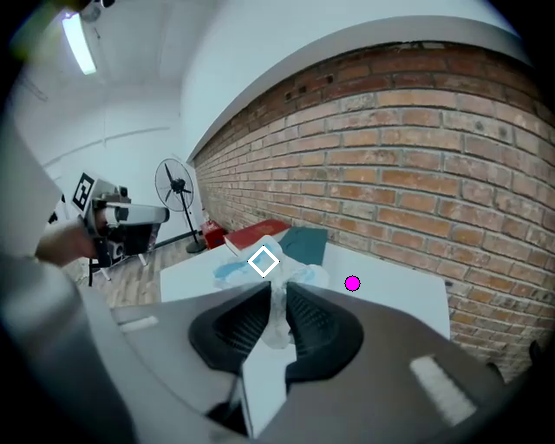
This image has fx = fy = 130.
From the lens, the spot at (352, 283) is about 316 mm away.
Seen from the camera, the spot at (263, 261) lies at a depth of 138 mm.
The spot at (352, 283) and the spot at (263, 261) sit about 314 mm from each other.
